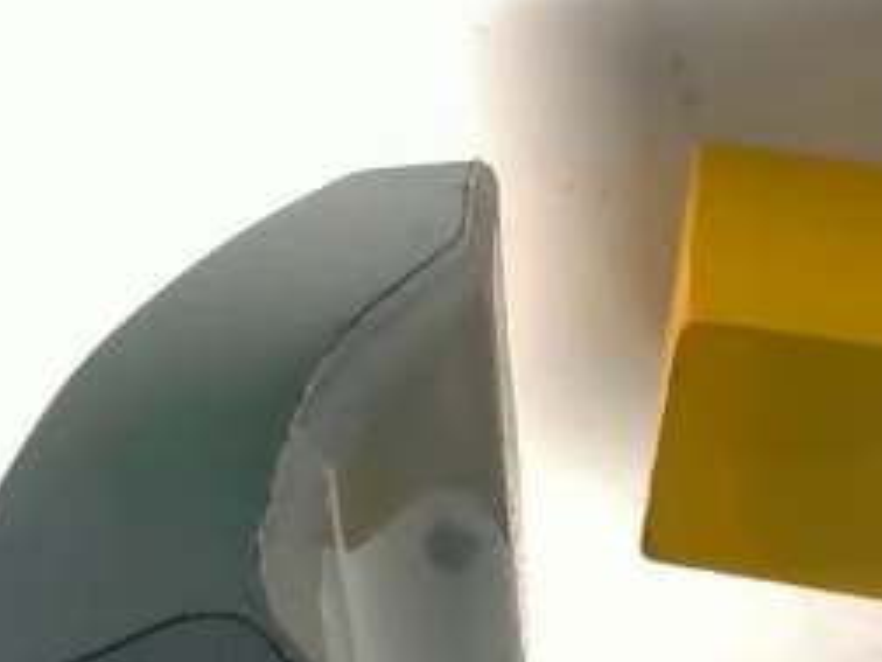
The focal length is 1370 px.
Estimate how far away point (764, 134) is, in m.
0.183
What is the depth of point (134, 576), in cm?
7.9
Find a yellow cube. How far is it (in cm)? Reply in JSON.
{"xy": [845, 380], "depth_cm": 15.5}
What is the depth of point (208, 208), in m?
0.207
